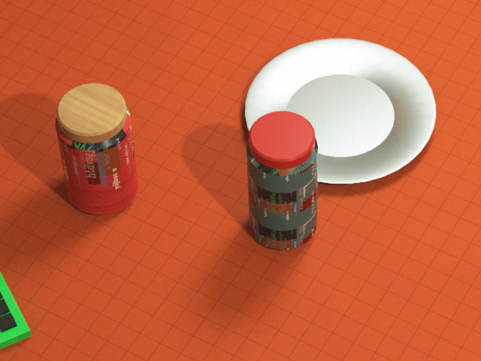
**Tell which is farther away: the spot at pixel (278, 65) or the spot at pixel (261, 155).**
The spot at pixel (278, 65)

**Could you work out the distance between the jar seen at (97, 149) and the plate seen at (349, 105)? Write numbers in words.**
One foot

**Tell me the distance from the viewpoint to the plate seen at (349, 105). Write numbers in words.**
Six feet

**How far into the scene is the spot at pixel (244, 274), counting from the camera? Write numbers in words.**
Six feet

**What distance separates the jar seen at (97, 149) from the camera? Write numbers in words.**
Six feet

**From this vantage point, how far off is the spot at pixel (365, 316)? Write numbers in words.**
Six feet

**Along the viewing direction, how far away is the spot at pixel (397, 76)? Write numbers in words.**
Six feet

